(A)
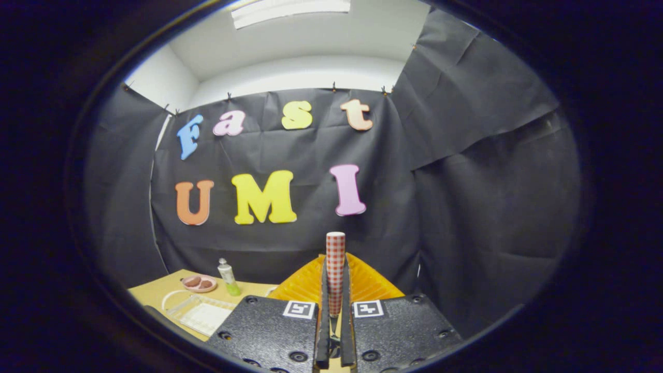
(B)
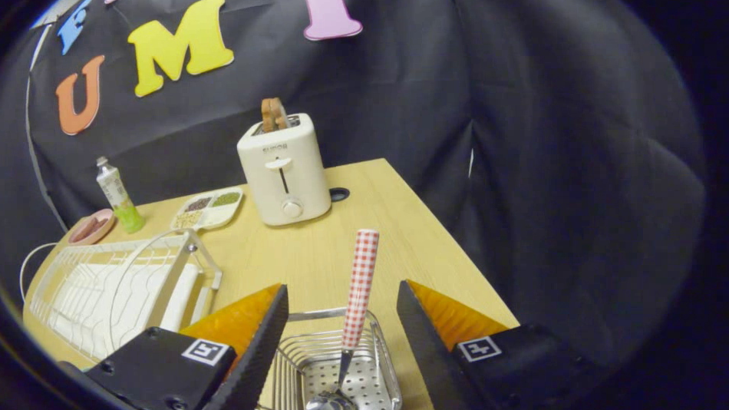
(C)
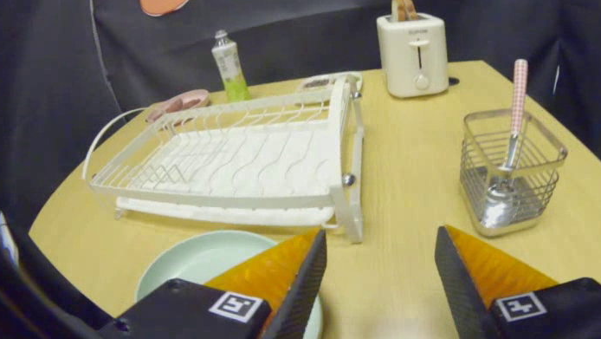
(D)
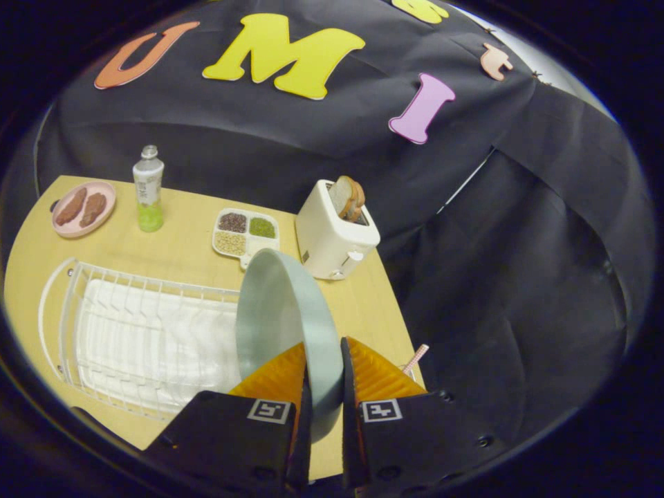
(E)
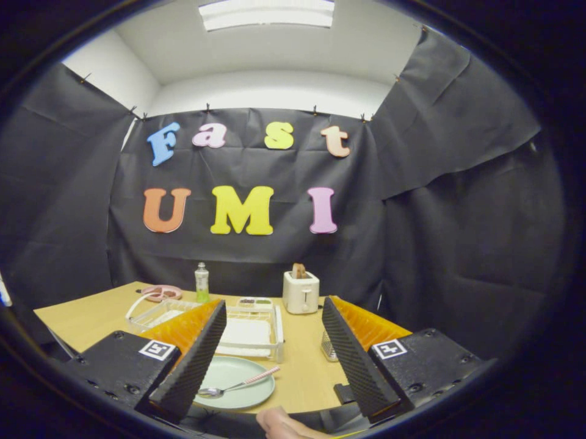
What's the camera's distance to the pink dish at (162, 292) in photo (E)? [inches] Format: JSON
{"estimate_in": 28}

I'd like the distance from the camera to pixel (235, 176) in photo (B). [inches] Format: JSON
{"estimate_in": 26}

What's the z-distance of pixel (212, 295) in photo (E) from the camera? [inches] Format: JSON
{"estimate_in": 34}

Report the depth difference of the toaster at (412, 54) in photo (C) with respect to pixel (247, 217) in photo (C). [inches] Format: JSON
{"estimate_in": 5}

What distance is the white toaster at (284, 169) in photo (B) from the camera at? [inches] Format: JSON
{"estimate_in": 13}

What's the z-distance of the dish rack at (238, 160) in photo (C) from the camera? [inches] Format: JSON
{"estimate_in": 17}

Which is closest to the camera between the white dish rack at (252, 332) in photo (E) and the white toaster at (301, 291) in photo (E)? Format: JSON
{"estimate": "white dish rack"}

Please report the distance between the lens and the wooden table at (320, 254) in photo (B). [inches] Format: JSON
{"estimate_in": 13}

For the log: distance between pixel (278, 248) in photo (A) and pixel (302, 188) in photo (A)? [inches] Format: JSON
{"estimate_in": 16}

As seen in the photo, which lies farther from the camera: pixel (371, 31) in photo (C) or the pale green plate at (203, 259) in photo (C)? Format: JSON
{"estimate": "pixel (371, 31) in photo (C)"}

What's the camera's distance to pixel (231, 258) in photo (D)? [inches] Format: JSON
{"estimate_in": 18}

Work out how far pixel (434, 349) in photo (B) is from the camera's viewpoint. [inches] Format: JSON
{"estimate_in": 3}

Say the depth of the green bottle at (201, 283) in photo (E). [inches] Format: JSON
{"estimate_in": 29}

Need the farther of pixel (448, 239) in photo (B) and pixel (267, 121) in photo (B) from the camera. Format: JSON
{"estimate": "pixel (267, 121) in photo (B)"}

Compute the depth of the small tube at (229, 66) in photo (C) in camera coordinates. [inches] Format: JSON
{"estimate_in": 25}

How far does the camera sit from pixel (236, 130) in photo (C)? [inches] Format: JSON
{"estimate_in": 21}

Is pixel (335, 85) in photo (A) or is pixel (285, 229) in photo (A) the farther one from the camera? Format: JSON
{"estimate": "pixel (335, 85) in photo (A)"}

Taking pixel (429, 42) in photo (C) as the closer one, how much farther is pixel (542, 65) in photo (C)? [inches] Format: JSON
{"estimate_in": 8}

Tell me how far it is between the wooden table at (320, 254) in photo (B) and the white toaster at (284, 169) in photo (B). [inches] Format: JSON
{"estimate_in": 6}

